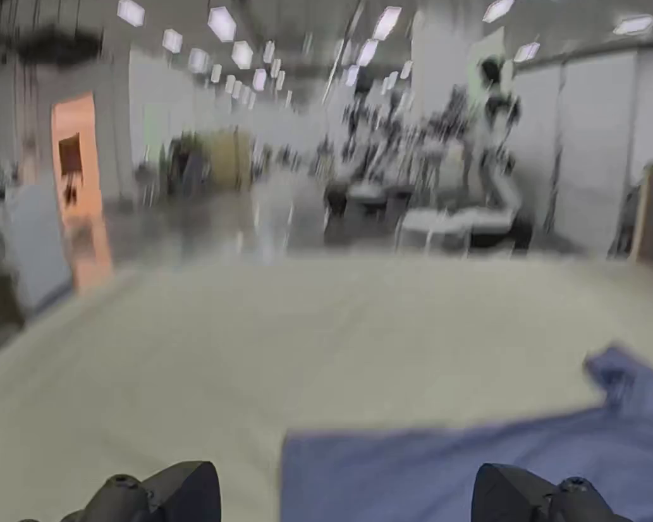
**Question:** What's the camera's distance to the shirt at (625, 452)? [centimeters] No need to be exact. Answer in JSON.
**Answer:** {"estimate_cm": 30}

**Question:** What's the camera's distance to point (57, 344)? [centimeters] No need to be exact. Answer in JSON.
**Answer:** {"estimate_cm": 61}

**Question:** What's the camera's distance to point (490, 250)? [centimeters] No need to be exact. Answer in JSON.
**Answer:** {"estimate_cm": 255}

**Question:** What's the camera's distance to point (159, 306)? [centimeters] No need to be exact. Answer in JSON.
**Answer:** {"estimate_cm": 78}

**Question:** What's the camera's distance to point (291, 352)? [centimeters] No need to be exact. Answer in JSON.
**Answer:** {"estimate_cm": 58}

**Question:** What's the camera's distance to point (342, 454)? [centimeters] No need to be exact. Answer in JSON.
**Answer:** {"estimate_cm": 36}

